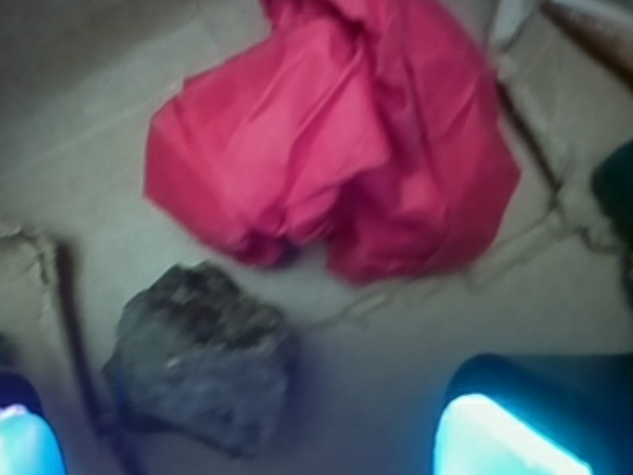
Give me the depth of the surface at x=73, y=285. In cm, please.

10.0

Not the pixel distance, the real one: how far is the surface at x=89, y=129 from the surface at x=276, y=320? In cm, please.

6.1

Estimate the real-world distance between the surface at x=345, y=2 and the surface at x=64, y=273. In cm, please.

7.5

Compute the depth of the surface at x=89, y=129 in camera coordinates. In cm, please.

10.4

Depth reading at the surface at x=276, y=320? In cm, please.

7.7

